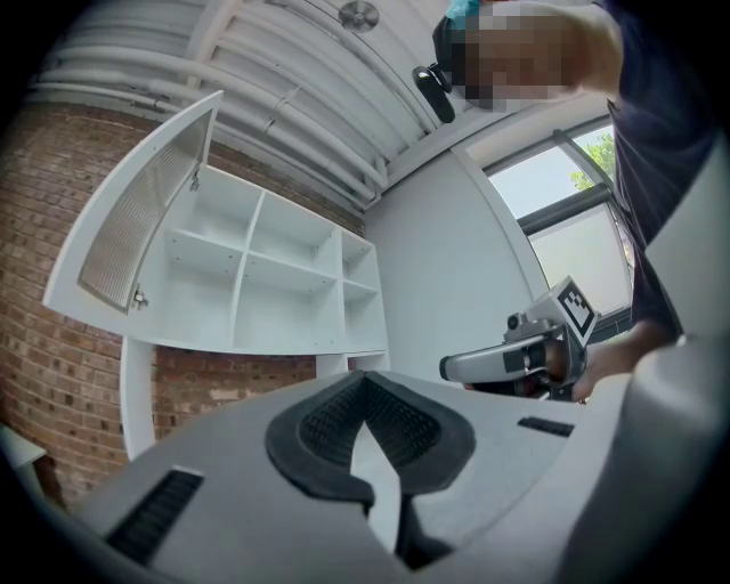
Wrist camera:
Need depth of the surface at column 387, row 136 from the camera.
I'd estimate 121.8 cm.
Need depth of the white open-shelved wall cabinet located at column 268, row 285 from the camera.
I'd estimate 75.0 cm.
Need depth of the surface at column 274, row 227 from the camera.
I'd estimate 82.1 cm.
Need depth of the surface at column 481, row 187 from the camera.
I'd estimate 93.6 cm.
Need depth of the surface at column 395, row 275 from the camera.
I'd estimate 133.6 cm.
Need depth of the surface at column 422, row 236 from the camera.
I'd estimate 122.2 cm.
